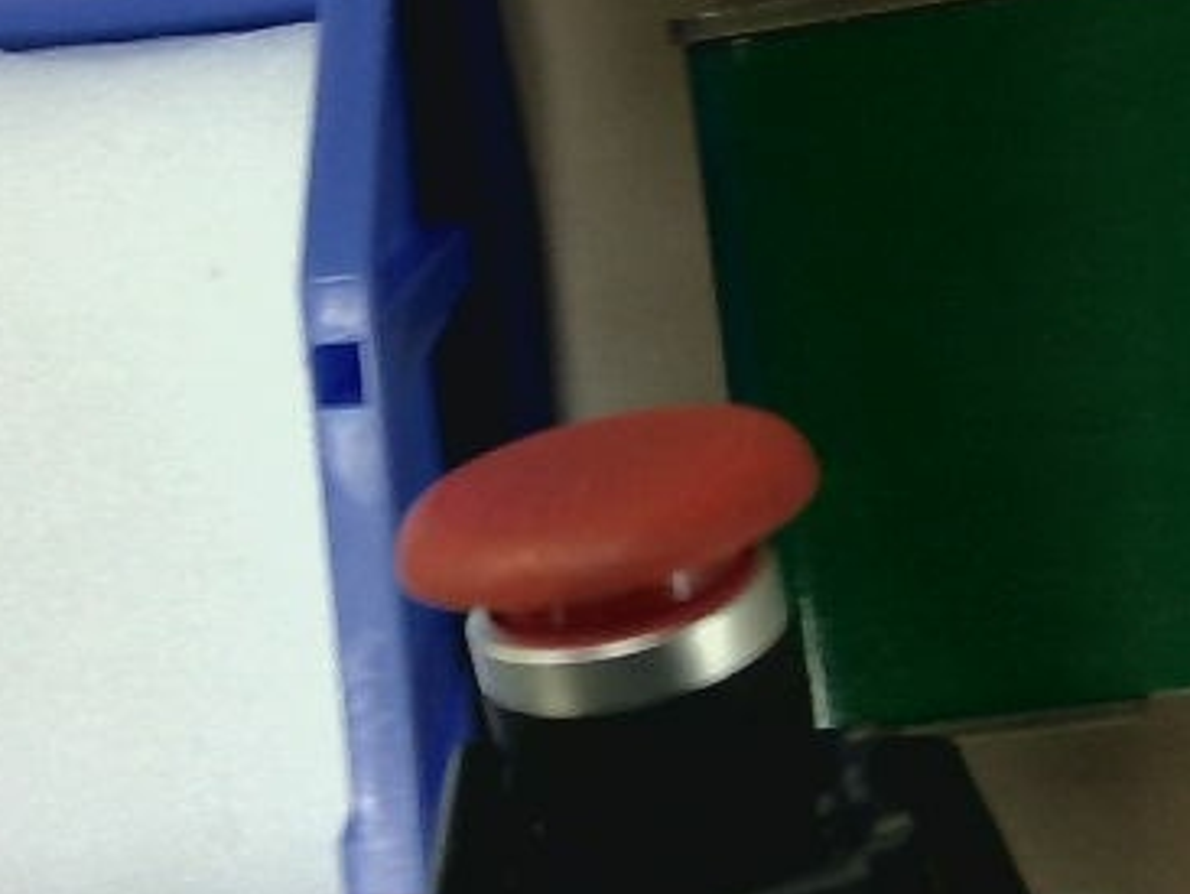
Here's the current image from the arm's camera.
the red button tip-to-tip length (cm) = 4.4
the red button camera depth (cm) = 14.7
